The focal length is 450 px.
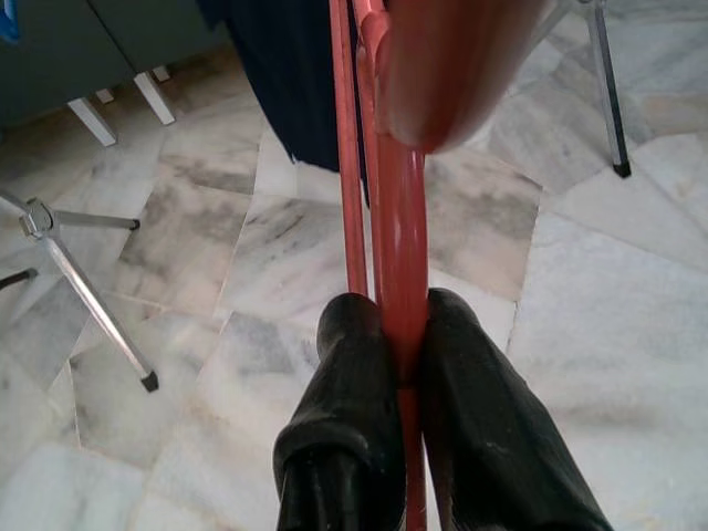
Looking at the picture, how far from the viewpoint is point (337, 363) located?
0.069m

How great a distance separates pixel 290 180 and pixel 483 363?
43.29 inches

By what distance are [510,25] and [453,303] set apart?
0.047 metres

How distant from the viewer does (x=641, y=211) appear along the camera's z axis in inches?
35.19

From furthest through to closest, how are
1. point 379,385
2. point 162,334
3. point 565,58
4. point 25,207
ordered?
1. point 565,58
2. point 162,334
3. point 25,207
4. point 379,385

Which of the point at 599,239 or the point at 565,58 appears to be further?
the point at 565,58

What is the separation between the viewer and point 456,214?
0.978 meters

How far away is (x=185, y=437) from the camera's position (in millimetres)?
829

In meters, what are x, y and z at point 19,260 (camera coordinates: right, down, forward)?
(-0.876, 0.001, 1.175)

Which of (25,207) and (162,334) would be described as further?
(162,334)

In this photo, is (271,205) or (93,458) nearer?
(93,458)

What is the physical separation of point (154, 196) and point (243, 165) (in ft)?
0.836

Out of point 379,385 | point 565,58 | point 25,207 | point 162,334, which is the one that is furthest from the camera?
point 565,58

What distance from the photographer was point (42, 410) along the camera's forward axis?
3.020 feet

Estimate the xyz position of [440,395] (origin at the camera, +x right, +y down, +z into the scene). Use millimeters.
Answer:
(13, 20, 67)

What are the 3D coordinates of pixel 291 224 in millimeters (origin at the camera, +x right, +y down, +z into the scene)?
(-147, -84, 1053)

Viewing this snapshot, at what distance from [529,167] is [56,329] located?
1130mm

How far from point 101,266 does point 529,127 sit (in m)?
1.091

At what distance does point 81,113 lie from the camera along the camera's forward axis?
125.9 cm

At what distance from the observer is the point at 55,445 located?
0.875 metres

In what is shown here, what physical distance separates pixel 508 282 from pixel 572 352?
168mm

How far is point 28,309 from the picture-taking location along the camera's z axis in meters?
1.076

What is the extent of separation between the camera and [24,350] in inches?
39.86
